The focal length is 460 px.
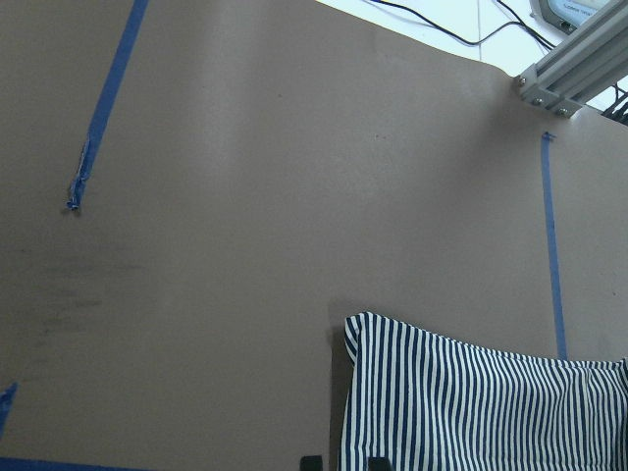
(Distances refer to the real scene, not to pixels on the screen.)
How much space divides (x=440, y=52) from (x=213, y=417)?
0.392 metres

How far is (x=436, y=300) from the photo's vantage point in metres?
0.364

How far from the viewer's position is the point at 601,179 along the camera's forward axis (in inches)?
18.95

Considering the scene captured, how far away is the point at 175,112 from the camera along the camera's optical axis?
1.105 ft

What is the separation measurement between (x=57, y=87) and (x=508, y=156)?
1.275 feet

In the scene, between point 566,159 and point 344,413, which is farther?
point 566,159

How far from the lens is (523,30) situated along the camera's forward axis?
2.276 feet

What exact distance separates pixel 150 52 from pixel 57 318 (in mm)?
205

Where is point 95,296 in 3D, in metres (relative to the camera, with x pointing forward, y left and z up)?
(0.280, 0.134, -0.036)

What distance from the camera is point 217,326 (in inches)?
11.77

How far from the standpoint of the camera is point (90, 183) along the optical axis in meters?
0.300

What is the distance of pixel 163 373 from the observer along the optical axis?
279mm

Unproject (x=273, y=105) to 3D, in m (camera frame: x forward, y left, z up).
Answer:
(0.369, 0.033, 0.107)

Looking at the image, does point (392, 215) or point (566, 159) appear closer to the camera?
point (392, 215)

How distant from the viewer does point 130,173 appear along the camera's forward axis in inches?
12.25

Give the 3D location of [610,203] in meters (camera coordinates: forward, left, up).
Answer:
(0.474, -0.308, 0.036)

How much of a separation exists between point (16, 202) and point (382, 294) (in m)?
0.254

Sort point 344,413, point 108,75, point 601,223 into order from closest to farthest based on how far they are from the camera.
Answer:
point 344,413 < point 108,75 < point 601,223

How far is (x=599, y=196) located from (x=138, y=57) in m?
0.454

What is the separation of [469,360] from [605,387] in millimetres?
142

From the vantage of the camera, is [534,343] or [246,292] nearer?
[246,292]

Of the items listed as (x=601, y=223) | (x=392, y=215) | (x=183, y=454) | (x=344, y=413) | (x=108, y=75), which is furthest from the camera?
(x=601, y=223)

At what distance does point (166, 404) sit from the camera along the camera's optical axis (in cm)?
27.4
